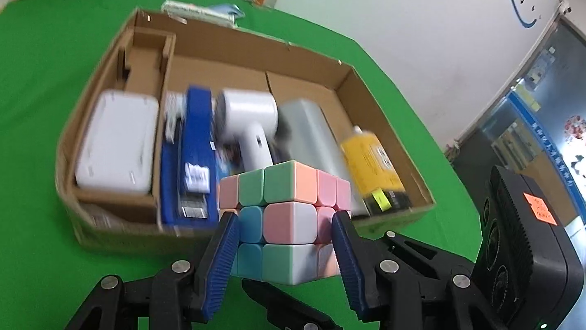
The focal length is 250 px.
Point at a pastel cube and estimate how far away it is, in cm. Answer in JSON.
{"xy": [291, 223], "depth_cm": 10.1}
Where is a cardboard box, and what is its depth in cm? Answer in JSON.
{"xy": [218, 57], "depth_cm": 45.2}
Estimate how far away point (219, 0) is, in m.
0.755
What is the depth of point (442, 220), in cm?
46.6
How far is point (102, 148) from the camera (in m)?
0.176
